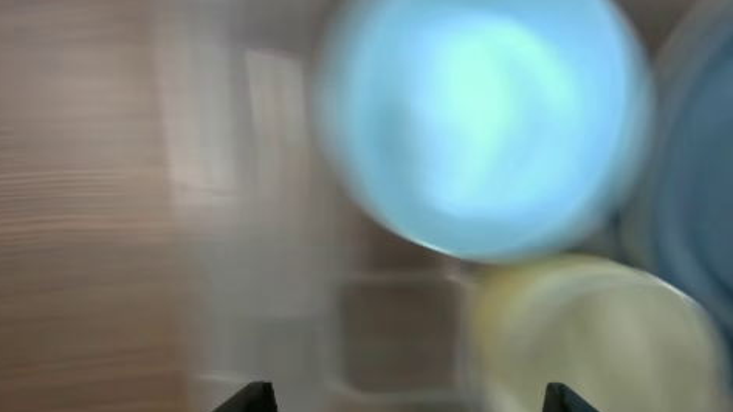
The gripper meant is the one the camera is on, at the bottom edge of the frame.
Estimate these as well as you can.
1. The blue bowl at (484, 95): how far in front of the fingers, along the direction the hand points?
16.8 cm
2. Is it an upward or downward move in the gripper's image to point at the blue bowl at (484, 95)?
up
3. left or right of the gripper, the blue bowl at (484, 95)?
right
